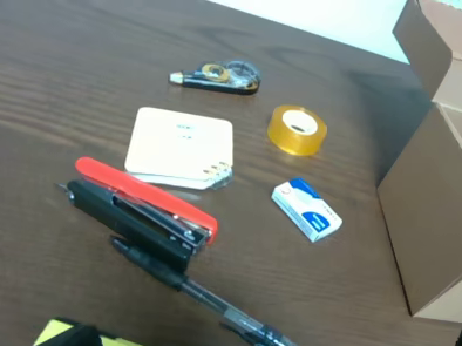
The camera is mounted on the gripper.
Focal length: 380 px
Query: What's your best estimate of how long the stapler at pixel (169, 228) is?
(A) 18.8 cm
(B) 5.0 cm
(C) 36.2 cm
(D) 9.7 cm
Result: D
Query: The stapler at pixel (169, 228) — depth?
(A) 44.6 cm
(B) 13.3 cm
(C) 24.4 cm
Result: C
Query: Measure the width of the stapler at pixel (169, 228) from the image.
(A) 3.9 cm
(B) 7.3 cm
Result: A
